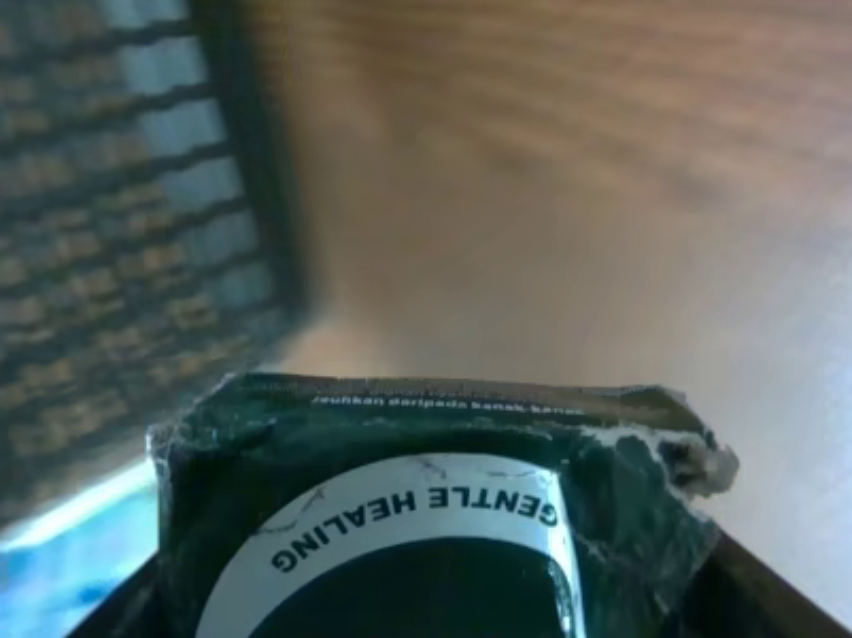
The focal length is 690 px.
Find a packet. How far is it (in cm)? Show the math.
Location: (438, 543)
Edges: (160, 544), (712, 544)
Apparent size = 712 − 160 = 552 px
Actual size ≈ 5.9 cm
Distance from the camera = focal length × actual size ÷ apparent size = 690 × 5.9 ÷ 552 = 7.4 cm
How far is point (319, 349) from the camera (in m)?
0.582
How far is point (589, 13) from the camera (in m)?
0.221
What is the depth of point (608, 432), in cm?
7.8
